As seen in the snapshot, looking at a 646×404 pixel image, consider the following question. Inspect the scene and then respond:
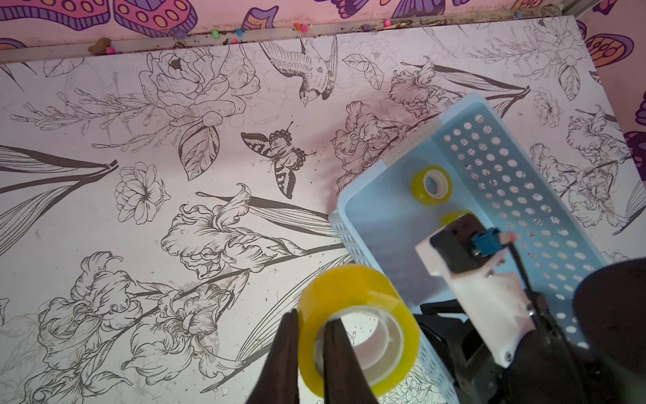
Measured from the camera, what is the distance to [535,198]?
265 millimetres

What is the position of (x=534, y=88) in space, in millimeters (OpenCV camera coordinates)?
(367, -169, 372)

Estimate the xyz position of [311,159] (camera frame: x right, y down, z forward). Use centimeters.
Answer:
(-0.2, -4.7, 29.1)

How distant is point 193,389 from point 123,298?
0.112m

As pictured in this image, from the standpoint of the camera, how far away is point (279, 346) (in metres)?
0.074

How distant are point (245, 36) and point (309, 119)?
5.81 inches

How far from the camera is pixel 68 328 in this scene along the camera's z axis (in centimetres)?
22.2

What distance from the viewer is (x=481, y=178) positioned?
296 mm

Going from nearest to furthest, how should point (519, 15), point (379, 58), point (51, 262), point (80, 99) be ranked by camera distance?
point (51, 262) < point (80, 99) < point (379, 58) < point (519, 15)

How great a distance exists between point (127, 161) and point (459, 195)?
420 mm

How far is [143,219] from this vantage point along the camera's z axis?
249 mm

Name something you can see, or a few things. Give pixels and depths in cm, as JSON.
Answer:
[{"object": "small yellow tape roll", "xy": [431, 185], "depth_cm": 31.0}, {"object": "big yellow tape roll", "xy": [360, 290], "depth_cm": 8.4}]

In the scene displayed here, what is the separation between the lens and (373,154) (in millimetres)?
306

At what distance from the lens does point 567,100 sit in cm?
37.8

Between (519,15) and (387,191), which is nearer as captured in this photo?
(387,191)

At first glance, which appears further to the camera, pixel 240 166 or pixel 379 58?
pixel 379 58

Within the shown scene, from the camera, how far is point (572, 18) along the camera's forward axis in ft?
1.348

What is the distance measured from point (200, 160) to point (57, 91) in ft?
0.566
